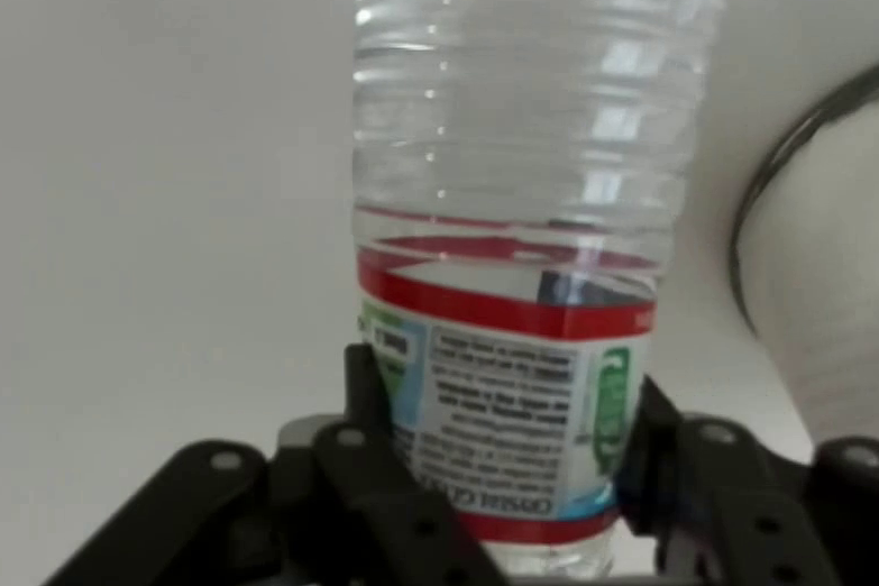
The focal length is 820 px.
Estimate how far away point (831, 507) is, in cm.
11.6
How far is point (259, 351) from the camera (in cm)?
33.1
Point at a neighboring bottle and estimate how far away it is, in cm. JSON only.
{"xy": [541, 3], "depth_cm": 12.3}
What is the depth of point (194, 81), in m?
0.269
